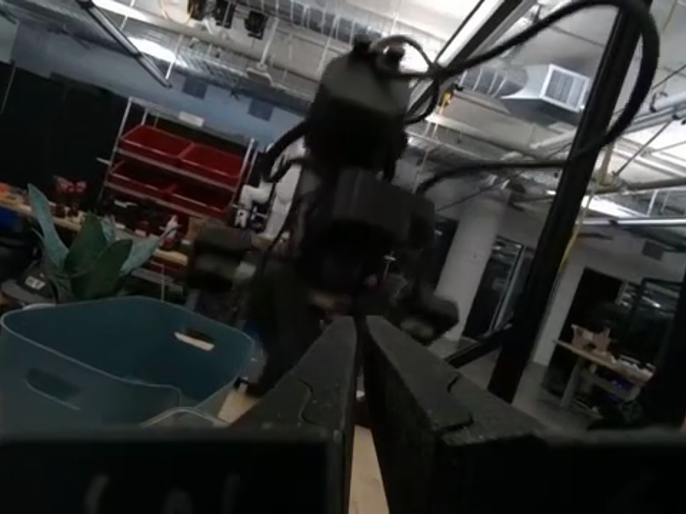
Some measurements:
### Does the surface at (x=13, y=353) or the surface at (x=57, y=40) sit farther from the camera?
The surface at (x=57, y=40)

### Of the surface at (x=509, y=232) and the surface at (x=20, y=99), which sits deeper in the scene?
The surface at (x=509, y=232)

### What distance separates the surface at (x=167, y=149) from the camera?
3.48 m

